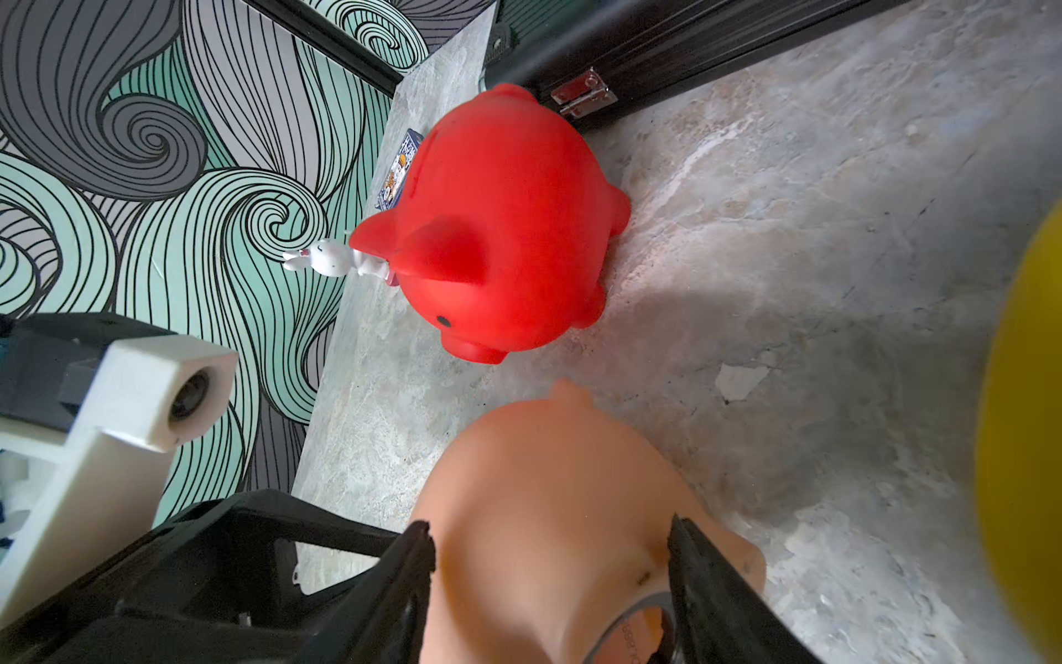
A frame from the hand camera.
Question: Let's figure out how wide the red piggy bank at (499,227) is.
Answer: 10.3 cm

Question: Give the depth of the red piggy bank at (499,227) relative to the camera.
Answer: 15.0 cm

